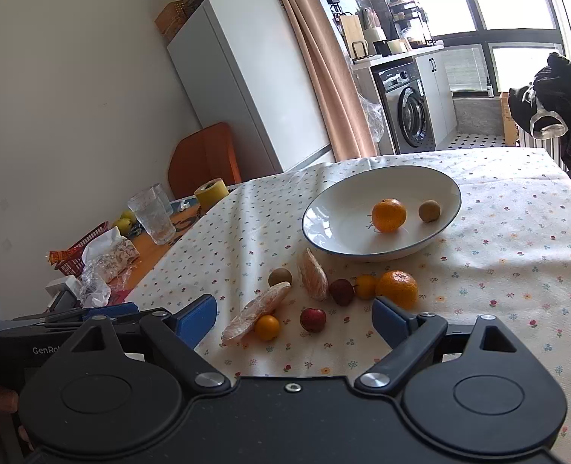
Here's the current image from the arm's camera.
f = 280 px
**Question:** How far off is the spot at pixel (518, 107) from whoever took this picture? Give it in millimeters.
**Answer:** 741

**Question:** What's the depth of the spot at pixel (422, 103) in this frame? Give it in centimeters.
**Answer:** 177.1

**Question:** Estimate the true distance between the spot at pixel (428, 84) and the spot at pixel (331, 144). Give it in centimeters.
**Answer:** 130.2

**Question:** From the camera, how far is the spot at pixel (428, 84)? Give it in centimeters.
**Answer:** 182.5

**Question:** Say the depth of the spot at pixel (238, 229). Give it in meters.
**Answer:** 0.486

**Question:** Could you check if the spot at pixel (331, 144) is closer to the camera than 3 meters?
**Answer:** Yes.

